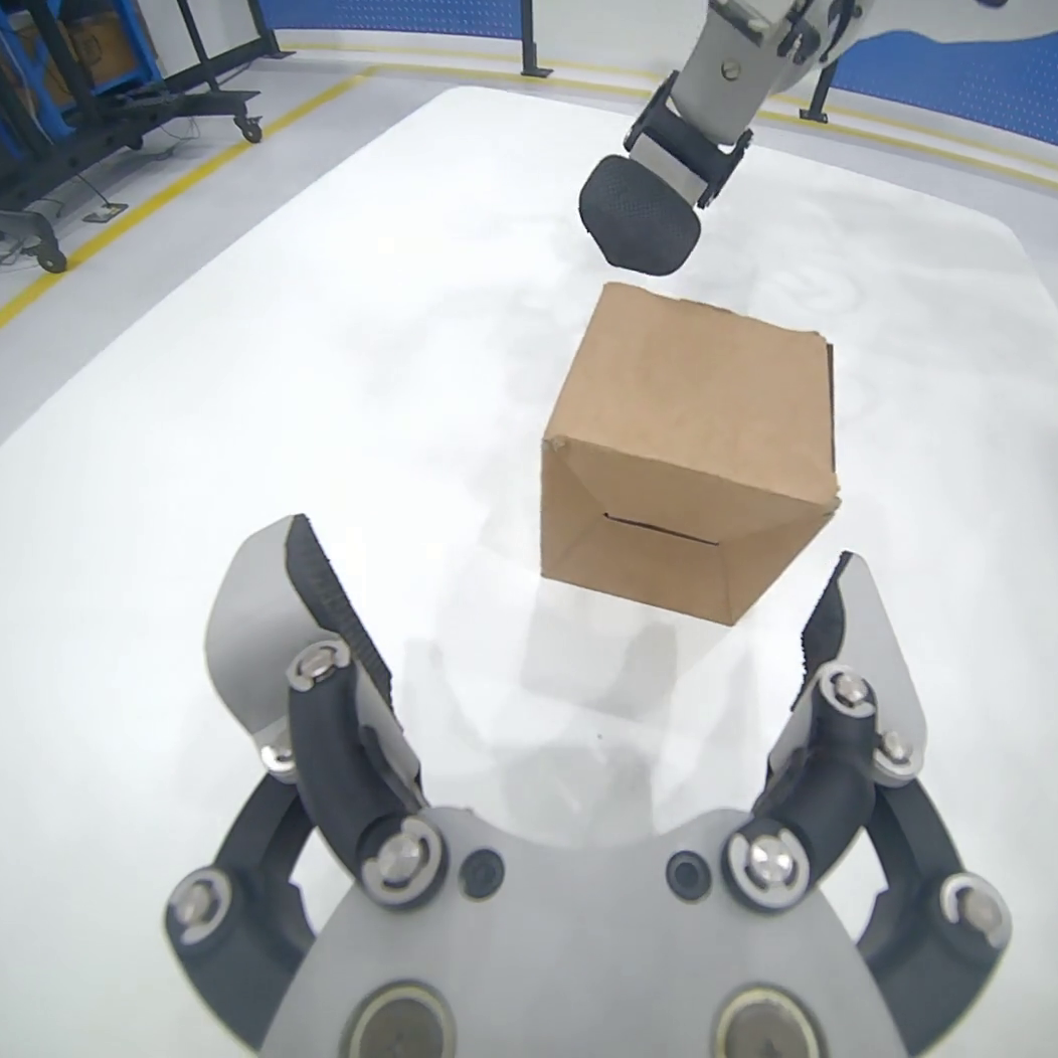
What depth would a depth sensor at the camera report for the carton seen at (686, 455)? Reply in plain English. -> About 13.0cm from the camera.
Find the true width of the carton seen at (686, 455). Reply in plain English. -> I'd say 8.0cm.
